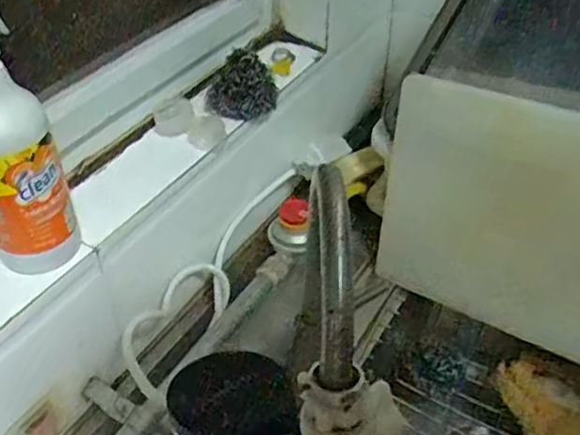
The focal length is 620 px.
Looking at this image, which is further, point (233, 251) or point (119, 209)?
point (233, 251)

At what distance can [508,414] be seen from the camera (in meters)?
0.754

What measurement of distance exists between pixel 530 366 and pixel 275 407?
530 mm

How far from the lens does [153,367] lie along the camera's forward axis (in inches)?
24.94

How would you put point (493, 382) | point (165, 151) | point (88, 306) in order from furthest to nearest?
1. point (493, 382)
2. point (165, 151)
3. point (88, 306)

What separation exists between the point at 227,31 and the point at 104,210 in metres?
0.244

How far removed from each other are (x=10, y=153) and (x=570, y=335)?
1.896ft

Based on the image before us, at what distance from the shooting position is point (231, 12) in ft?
2.199

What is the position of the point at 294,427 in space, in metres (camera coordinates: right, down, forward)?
(0.001, 0.105, 0.316)

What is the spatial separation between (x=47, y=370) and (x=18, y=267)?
0.125 m

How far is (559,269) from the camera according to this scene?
65.3 centimetres

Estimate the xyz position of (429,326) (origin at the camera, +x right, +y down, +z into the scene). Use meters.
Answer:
(0.169, 0.132, 0.786)

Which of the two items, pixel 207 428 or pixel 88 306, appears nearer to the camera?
pixel 207 428

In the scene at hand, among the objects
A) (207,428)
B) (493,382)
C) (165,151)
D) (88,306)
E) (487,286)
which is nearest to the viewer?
(207,428)

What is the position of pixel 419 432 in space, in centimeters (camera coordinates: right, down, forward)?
(15.1, 25.4, 76.5)

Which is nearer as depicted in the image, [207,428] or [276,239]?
[207,428]

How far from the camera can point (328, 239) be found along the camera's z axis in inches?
13.75

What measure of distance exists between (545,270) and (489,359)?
0.165 meters

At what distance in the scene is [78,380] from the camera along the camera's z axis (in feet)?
1.869

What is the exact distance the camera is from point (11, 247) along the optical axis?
45.6cm

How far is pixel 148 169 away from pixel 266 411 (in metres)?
0.367

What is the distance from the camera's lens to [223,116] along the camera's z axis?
24.65 inches

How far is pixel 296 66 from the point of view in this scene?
713 millimetres
